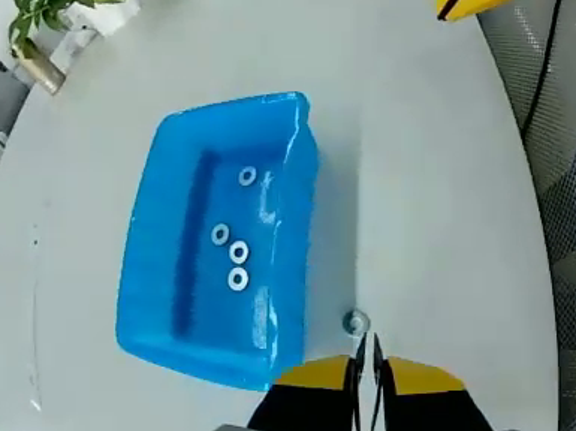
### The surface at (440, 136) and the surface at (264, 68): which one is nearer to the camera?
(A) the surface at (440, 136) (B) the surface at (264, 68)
(A)

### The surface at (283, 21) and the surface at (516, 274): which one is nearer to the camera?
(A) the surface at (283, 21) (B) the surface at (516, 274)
(B)

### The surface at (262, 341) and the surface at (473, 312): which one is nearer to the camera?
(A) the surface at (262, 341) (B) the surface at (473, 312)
(B)

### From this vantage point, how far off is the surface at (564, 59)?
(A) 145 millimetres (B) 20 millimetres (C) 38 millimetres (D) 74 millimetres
(A)

